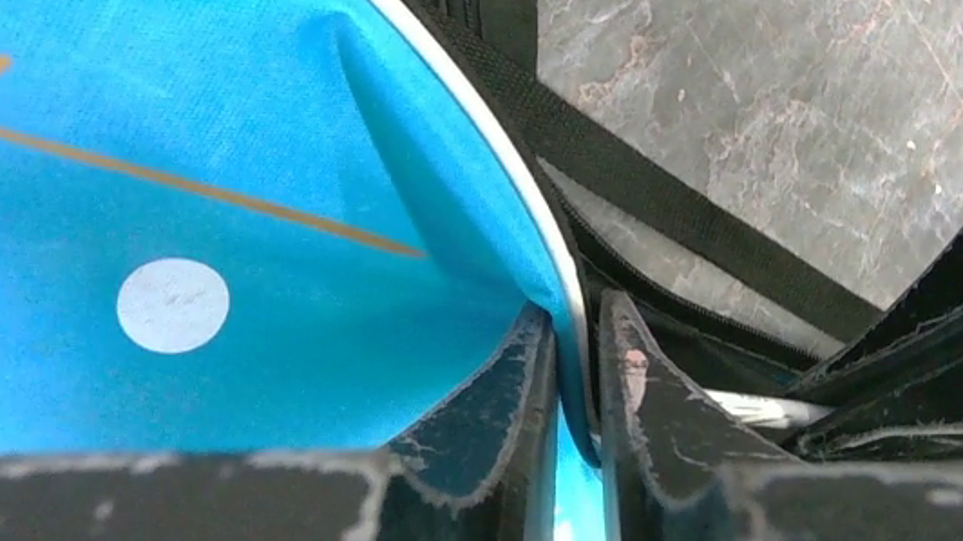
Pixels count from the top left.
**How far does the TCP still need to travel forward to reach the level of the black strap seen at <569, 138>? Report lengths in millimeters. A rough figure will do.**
90

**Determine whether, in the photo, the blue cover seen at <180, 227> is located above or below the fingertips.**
above

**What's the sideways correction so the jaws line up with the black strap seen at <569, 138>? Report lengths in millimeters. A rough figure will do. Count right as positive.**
-4

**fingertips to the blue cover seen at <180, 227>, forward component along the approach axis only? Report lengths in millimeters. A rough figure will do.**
29

